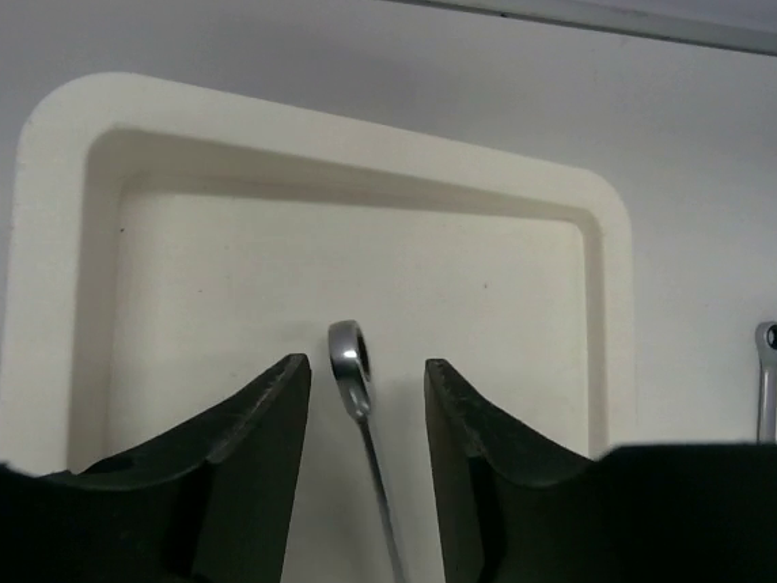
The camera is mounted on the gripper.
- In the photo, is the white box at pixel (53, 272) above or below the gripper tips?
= above
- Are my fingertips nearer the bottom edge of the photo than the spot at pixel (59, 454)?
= no
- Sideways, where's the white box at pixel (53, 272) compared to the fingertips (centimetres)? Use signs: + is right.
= -7.0
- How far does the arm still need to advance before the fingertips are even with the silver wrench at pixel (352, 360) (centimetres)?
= 1.1
